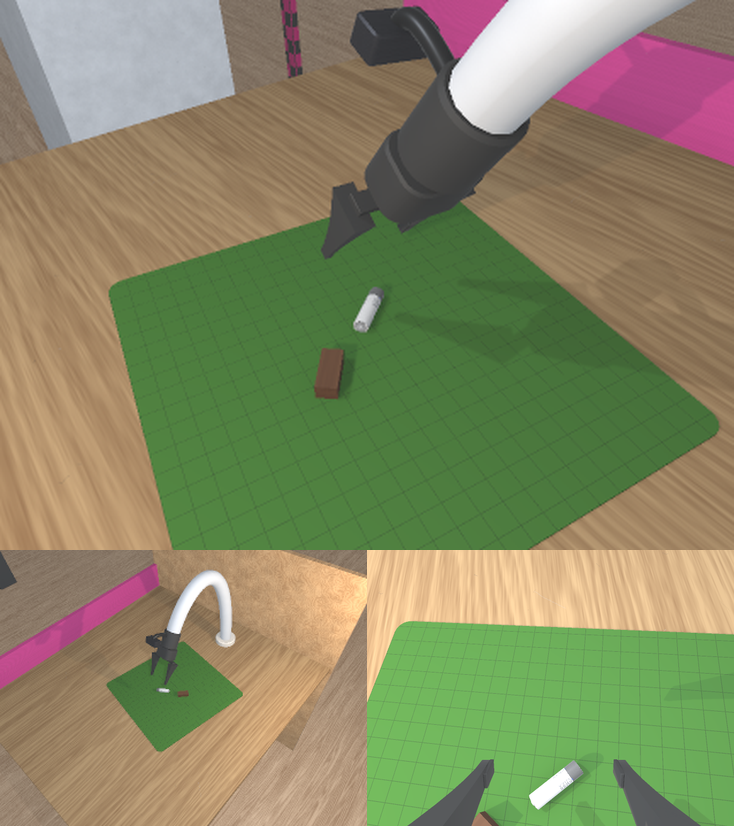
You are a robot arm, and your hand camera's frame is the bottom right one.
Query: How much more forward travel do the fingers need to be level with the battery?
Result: 50 mm
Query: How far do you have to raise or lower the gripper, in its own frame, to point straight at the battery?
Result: down by 46 mm
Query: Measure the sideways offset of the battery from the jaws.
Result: right by 2 mm
